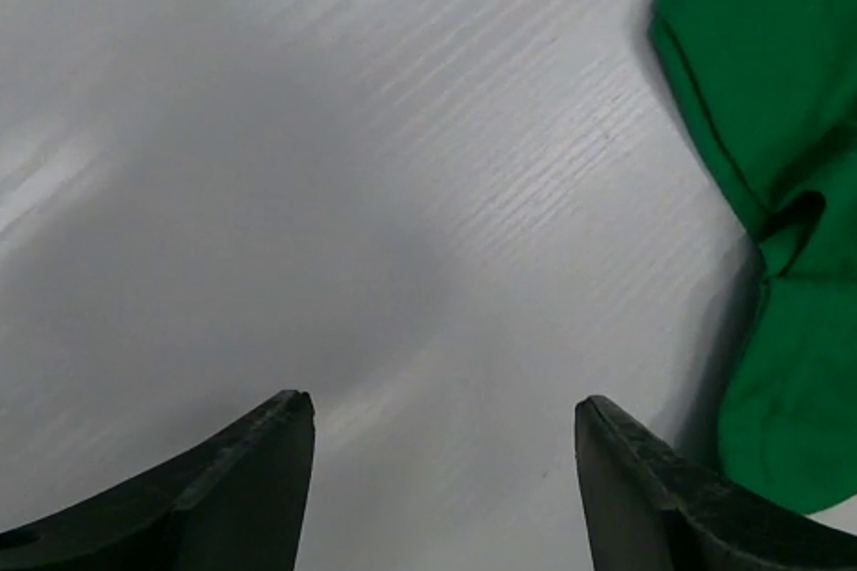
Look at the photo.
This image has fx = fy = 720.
In the photo, does the green cloth located at 854,32 appear to the left of the hand?

No

What's the camera's distance to the green cloth located at 854,32? (in centimetres) Roughly is fine. Leave out the unit.

22

